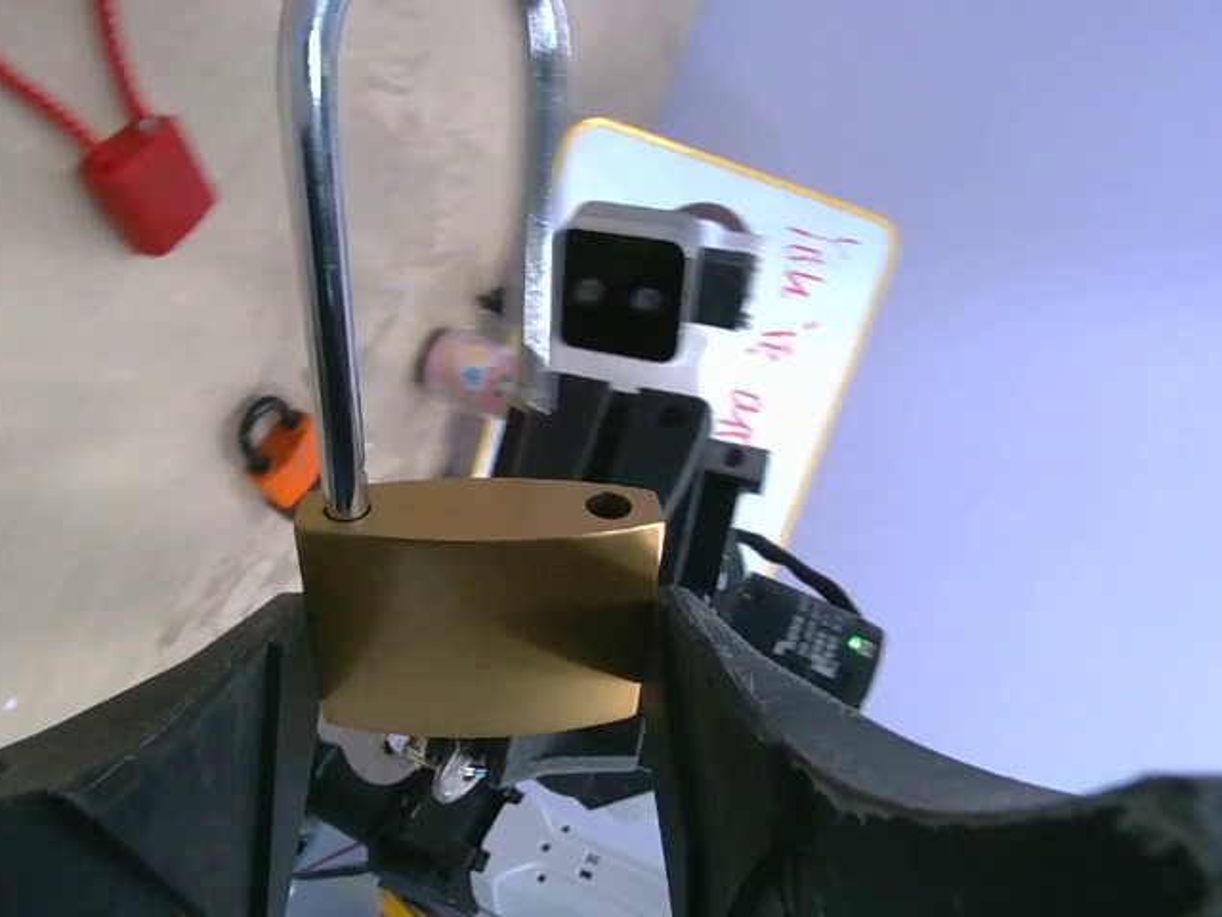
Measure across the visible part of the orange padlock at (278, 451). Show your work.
Actual span: about 5.4 cm
Endpoints: (278, 398), (278, 509)
Span in pixels = 509 - 398 = 111 px
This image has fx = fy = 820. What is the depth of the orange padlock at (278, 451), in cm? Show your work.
Distance = focal length * actual span / span in pixels = 820 * 5.4 / 111 = 39.9 cm
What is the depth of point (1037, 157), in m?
0.684
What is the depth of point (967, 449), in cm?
71.0
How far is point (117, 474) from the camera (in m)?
0.310
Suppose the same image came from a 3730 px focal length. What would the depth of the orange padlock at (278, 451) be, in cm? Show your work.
Distance = focal length * actual span / span in pixels = 3730 * 5.4 / 111 = 181.5 cm
